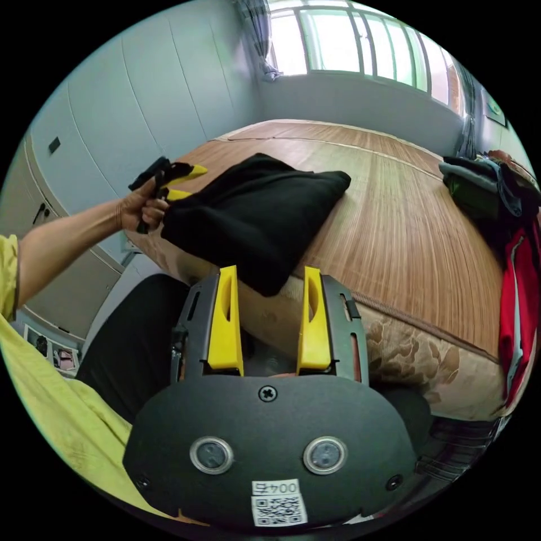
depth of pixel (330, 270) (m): 0.23
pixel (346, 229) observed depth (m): 0.27
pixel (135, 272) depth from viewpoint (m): 1.13
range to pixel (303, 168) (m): 0.43
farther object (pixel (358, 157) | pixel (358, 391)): pixel (358, 157)
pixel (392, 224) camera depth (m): 0.27
